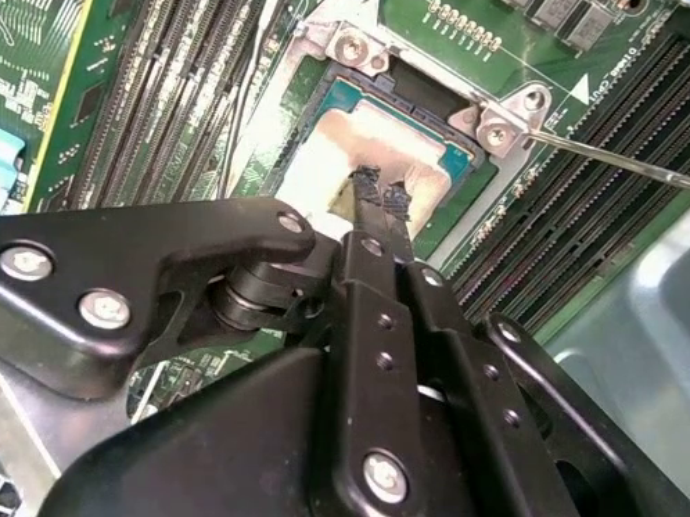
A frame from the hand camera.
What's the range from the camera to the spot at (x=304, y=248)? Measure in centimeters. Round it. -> 11 centimeters
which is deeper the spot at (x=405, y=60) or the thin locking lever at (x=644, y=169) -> the spot at (x=405, y=60)
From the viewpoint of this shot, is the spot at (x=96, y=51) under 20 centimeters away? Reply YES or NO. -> YES
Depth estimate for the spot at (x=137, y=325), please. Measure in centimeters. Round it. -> 7 centimeters
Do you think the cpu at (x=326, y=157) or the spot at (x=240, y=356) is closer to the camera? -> the cpu at (x=326, y=157)
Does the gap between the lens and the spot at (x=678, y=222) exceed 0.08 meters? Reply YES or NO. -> YES
